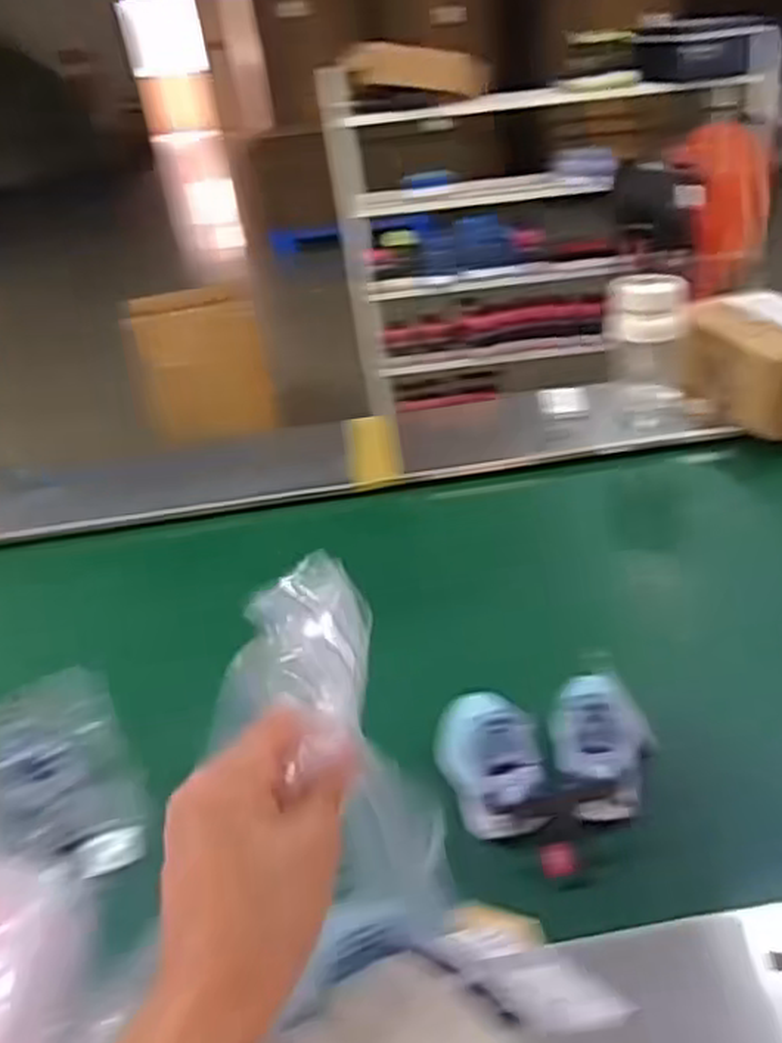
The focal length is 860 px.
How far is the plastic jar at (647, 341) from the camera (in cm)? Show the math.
Edge pixels: (646, 272), (646, 428)
Physical span ≈ 23.4 cm
Span in the image = 428 - 272 = 156 px
Depth = focal length × physical span / span in the image = 860 × 23.4 / 156 = 129.0 cm
